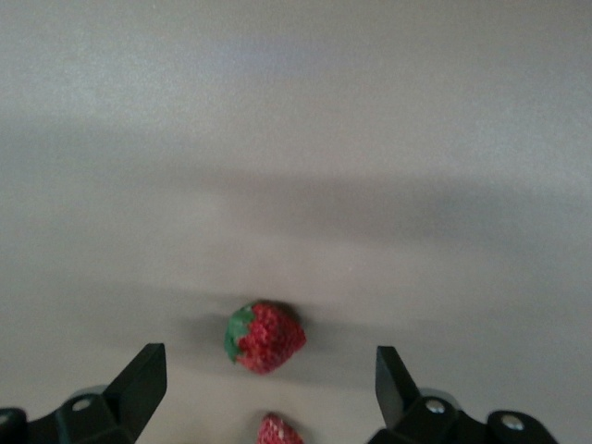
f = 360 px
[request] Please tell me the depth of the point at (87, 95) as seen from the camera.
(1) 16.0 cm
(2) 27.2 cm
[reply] 1
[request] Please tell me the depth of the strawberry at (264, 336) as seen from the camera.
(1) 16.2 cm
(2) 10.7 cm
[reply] 1
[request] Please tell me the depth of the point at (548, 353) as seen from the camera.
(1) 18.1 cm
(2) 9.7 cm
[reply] 1
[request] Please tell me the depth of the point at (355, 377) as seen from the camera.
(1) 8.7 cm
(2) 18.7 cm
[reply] 2
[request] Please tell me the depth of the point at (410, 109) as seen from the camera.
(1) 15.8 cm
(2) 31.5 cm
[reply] 1
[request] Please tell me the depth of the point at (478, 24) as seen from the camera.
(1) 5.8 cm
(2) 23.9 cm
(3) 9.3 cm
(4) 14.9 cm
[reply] 4
